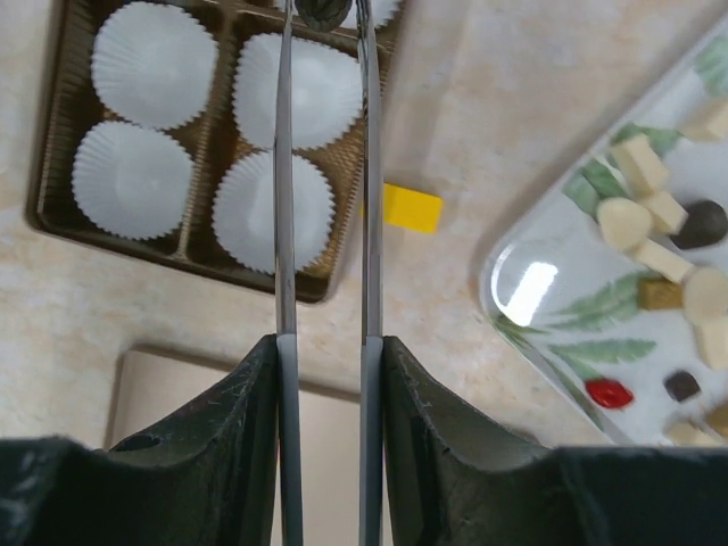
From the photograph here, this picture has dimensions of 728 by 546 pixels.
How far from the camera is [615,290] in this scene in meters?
0.341

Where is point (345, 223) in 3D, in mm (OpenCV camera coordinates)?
(-12, -32, 318)

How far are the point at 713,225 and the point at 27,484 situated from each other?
1.221ft

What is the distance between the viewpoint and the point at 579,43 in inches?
12.82

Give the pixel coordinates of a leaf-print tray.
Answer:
(547, 308)

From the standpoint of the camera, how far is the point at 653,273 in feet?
1.107

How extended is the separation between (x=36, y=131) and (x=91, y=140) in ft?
0.110

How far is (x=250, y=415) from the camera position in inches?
3.33

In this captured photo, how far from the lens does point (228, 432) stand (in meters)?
0.077

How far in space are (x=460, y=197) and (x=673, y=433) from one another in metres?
0.226

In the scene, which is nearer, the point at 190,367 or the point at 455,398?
the point at 455,398

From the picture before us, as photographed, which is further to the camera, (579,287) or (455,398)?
(579,287)

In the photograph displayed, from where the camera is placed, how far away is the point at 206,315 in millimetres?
358

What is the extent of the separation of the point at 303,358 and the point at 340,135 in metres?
0.160

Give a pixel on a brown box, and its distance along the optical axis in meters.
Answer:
[52, 137], 0.295 meters

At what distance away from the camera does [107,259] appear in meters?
0.353

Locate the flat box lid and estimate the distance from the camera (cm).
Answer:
[160, 398], 36.4 cm

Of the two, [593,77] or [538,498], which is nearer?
[538,498]

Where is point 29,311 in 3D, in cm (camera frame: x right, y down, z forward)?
(-25.4, 2.9, 36.1)

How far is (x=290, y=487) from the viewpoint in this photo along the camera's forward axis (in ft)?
0.398

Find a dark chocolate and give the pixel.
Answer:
[323, 13]
